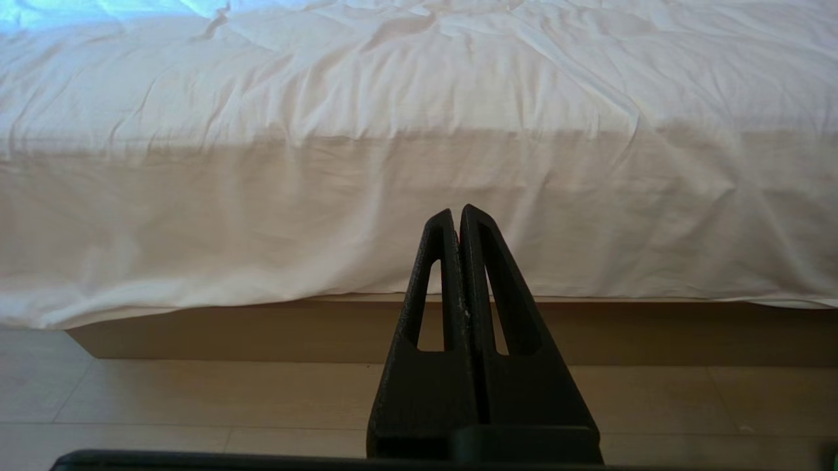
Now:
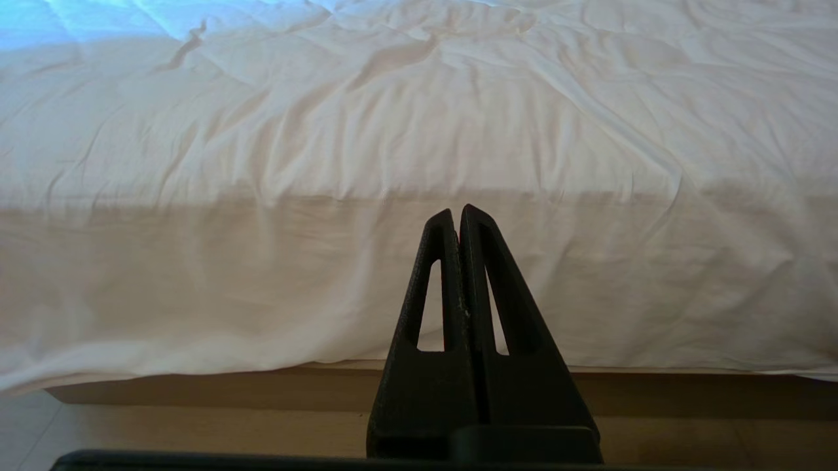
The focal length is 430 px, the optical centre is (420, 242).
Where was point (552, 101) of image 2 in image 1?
[534, 59]
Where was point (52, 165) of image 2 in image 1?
[114, 114]
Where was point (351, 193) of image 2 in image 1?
[365, 134]
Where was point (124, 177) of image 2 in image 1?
[175, 123]
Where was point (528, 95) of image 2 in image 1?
[513, 55]
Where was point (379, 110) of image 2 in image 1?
[388, 67]
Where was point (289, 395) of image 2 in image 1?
[302, 347]
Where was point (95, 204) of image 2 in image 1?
[151, 145]
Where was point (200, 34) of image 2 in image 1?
[226, 13]
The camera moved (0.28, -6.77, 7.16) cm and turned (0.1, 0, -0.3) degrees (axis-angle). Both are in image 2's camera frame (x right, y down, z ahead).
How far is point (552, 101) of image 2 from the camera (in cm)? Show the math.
In image 1: (534, 59)
Lens distortion: small
Corrected for the turn = (534, 59) rotated by (-0.1, 0, 0.3) degrees = (535, 60)
Shift in y = 60 - 101 = -41 px
Pixels from centre = 60 - 242 = -182 px
Depth = (focal length * move down - pixels from centre * move ahead) / shift = (430 * (-6.77) - (-182) * 7.16) / (-41) = (-2911.1 - (-1303.12)) / (-41) = -1607.98 / (-41) = 39.2 cm
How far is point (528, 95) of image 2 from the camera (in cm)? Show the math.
In image 1: (513, 55)
Lens distortion: small
Corrected for the turn = (513, 55) rotated by (-0.1, 0, 0.3) degrees = (514, 56)
Shift in y = 56 - 95 = -39 px
Pixels from centre = 56 - 242 = -186 px
Depth = (focal length * move down - pixels from centre * move ahead) / shift = (430 * (-6.77) - (-186) * 7.16) / (-39) = (-2911.1 - (-1331.76)) / (-39) = -1579.34 / (-39) = 40.5 cm
